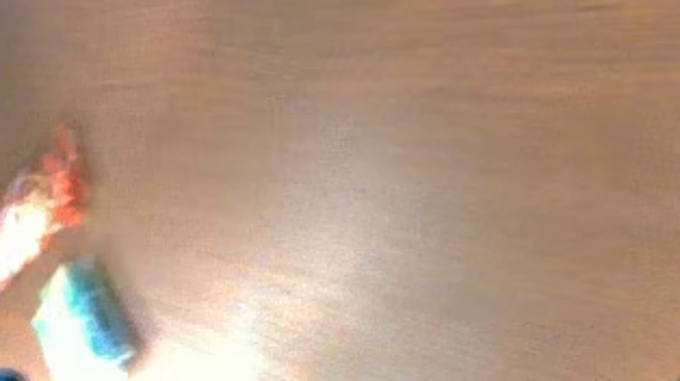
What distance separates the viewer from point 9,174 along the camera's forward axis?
51.6cm

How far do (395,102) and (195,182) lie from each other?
13.9cm

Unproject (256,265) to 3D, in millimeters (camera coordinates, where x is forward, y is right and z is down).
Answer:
(355, -42, 37)

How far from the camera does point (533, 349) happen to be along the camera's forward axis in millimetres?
263

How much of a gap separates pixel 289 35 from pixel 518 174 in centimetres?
11.9

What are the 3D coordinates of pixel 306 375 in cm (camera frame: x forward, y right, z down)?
(35.1, -1.6, 9.1)

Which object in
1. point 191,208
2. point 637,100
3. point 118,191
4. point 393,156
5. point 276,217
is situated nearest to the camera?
point 637,100

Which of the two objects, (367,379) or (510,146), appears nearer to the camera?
(510,146)

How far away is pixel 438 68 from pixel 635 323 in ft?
0.368

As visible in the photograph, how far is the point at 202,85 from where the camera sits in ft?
1.153

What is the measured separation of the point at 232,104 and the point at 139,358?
0.653 ft

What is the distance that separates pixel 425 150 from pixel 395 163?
0.64 inches

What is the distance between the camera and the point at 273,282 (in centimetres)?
34.9

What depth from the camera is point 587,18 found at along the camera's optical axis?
0.724 feet

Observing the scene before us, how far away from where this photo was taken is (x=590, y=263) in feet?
0.790

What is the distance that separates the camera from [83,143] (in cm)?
43.8

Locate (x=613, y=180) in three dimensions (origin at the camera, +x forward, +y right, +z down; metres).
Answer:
(0.228, 0.089, -0.003)

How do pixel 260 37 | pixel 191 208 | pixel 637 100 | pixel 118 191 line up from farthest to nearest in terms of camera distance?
pixel 118 191, pixel 191 208, pixel 260 37, pixel 637 100

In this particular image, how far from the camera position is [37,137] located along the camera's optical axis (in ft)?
1.561

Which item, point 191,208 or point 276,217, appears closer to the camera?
point 276,217

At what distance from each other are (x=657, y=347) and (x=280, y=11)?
0.198 m

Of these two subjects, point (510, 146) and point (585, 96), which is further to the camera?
point (510, 146)

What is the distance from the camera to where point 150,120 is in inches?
15.24
